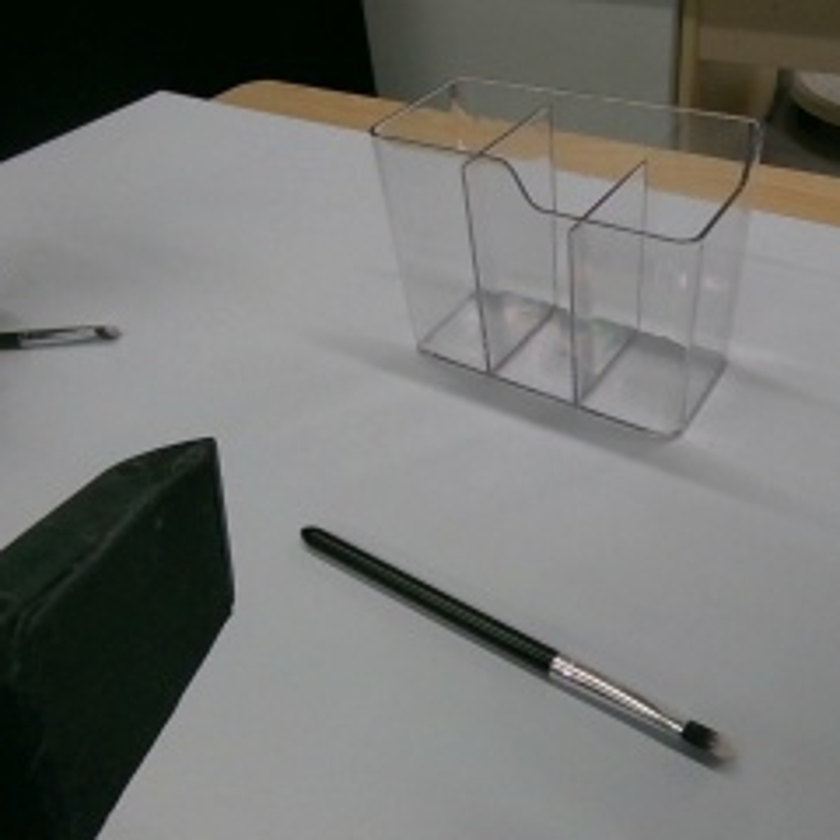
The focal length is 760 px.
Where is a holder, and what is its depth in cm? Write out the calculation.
Position in the image: (519, 285)
Edge pixels: (530, 385), (573, 94)
Size in the image = √((573 - 530)² + (385 - 94)²) = 294 px
Physical size ≈ 11.2 cm
Depth = focal length · physical size / size in the image = 760 · 11.2 / 294 = 29.0 cm
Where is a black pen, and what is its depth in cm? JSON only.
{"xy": [57, 337], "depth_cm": 37.2}
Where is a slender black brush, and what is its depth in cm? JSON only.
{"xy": [474, 621], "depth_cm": 23.4}
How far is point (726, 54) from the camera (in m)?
1.373
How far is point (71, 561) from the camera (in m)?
0.062
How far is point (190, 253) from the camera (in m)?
0.427
